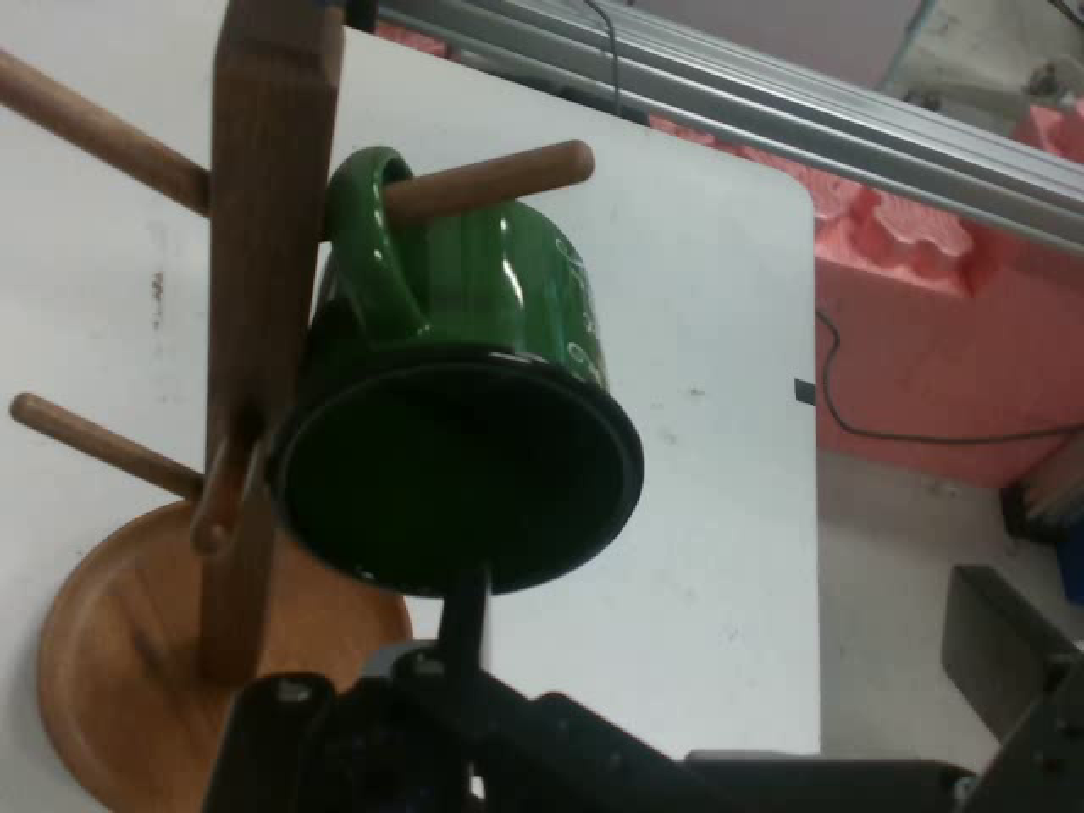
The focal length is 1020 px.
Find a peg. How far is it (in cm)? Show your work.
Location: (493, 180)
Edges: (389, 207), (593, 156)
Size in the image = sqrt((593 - 389)^2 + (207 - 156)^2) = 210 px
True size ≈ 4.5 cm
Depth = focal length * true size / size in the image = 1020 * 4.5 / 210 = 21.9 cm
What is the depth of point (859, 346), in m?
1.189
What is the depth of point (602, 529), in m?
0.265
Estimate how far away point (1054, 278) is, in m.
1.080
